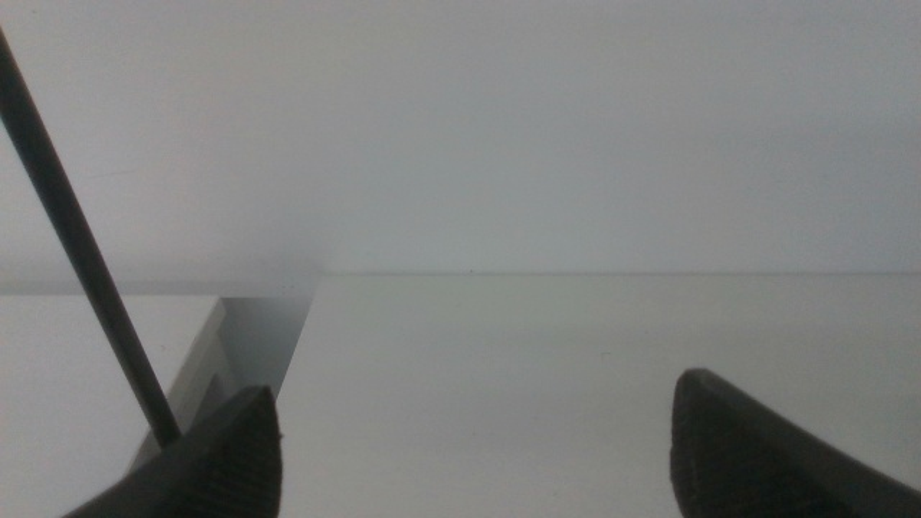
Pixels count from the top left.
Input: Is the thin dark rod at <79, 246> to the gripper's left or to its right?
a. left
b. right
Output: a
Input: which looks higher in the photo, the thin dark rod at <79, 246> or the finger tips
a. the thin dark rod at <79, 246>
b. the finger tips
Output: a
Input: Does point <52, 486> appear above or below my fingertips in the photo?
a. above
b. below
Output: b
